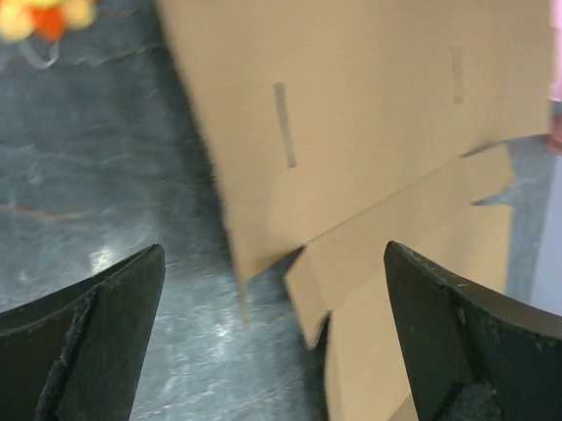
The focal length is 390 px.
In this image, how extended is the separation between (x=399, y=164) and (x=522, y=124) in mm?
223

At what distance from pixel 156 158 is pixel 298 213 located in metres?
0.114

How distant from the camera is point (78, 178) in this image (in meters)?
0.188

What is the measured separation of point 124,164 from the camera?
202mm

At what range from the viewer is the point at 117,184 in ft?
0.659

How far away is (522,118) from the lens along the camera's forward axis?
1.536ft

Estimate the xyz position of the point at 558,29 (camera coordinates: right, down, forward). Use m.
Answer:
(0.431, -0.281, 0.591)

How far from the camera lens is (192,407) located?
0.247m

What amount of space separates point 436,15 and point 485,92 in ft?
0.458

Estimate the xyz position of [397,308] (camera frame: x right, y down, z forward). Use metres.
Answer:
(0.041, 0.035, 0.135)

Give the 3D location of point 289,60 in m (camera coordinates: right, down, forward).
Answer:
(0.006, -0.104, 0.264)

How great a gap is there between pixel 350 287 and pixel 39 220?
242 mm

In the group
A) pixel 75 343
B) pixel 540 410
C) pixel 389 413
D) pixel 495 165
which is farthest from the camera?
pixel 495 165

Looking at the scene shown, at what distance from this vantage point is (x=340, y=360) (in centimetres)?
33.9

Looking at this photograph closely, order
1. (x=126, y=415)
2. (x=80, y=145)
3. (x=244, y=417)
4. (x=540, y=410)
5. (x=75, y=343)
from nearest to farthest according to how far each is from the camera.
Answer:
1. (x=540, y=410)
2. (x=75, y=343)
3. (x=126, y=415)
4. (x=80, y=145)
5. (x=244, y=417)

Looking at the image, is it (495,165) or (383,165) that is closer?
(383,165)

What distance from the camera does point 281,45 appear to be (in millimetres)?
257

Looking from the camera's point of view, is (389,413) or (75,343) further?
(389,413)

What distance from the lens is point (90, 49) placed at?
184mm

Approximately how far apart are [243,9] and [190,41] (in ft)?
0.147

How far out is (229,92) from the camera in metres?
0.236

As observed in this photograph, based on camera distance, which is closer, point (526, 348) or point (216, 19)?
point (526, 348)

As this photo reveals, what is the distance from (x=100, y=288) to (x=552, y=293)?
803 mm
